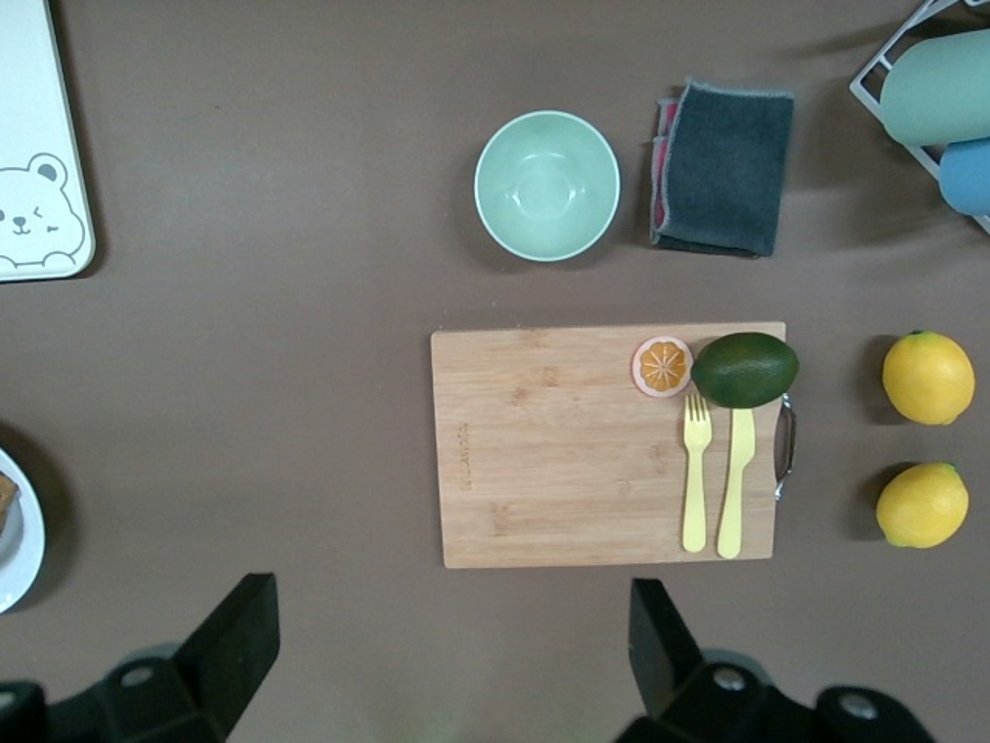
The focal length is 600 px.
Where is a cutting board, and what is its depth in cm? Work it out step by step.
Location: (573, 451)
Endpoints: (608, 327), (613, 564)
Apparent size = √((613 − 608)² + (564 − 327)²) = 237 px
Physical size ≈ 23.7 cm
Depth = focal length × physical size / apparent size = 600 × 23.7 / 237 = 60.0 cm
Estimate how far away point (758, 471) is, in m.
0.575
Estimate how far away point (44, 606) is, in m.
0.627
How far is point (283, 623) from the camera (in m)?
0.626
